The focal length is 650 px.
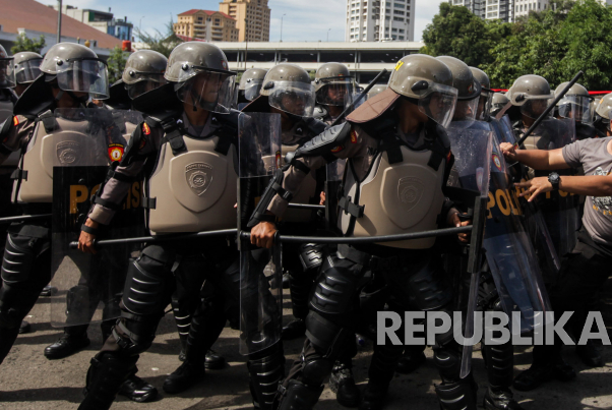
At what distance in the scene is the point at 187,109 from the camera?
3.53m

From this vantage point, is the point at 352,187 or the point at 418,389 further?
the point at 418,389

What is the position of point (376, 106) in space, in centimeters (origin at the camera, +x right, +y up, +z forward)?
(36, 50, 327)

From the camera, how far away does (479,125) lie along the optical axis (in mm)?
3613

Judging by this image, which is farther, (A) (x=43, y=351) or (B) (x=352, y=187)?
(A) (x=43, y=351)

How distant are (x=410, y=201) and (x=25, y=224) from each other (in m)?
2.37

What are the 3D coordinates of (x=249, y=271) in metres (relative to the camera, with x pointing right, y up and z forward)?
(-0.30, -0.35, 3.42)

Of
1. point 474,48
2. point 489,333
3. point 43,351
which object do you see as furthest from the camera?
point 474,48

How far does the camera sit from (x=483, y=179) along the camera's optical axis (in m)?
3.28

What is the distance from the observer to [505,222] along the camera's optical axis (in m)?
3.37

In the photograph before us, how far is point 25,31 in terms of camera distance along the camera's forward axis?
2328 inches

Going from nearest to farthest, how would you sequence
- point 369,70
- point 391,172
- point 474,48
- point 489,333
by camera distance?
1. point 391,172
2. point 489,333
3. point 474,48
4. point 369,70

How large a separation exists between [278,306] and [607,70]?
18.3 metres

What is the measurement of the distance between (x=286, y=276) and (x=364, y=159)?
3.44m

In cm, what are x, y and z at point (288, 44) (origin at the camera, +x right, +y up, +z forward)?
(-202, 1828, 7355)

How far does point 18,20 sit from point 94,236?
79.8 metres

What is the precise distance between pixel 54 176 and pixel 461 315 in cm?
238

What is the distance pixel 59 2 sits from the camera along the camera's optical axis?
1768cm

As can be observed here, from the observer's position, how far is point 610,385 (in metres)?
4.32

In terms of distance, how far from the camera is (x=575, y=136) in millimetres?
5275

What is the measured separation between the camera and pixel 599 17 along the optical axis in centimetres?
2086

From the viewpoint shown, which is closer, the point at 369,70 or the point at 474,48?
the point at 474,48

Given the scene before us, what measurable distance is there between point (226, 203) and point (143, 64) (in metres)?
2.37
